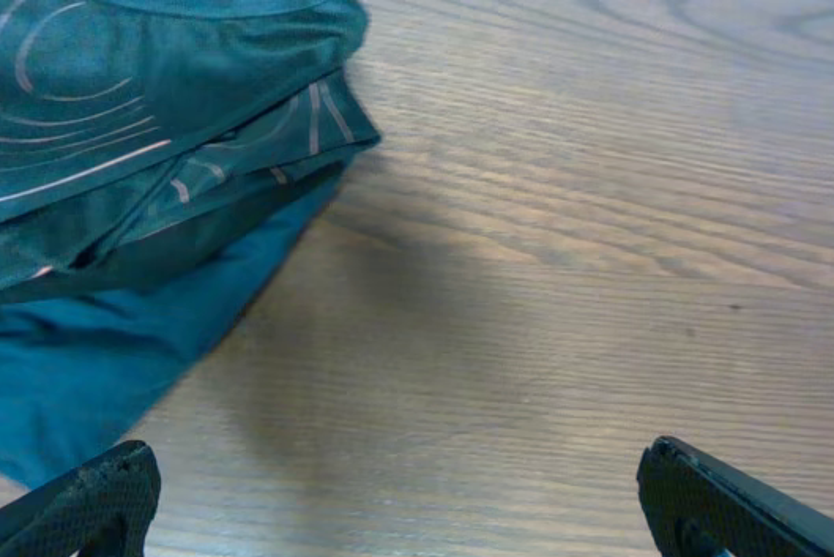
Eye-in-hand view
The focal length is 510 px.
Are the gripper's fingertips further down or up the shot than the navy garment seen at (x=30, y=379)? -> Down
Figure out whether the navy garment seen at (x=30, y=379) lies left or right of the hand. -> Left
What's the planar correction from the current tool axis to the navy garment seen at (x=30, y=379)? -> 13.8 centimeters to the left, then 4.3 centimeters down
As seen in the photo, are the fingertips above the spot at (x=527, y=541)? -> Yes
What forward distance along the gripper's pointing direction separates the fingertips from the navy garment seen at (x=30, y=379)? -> 8.4 centimeters
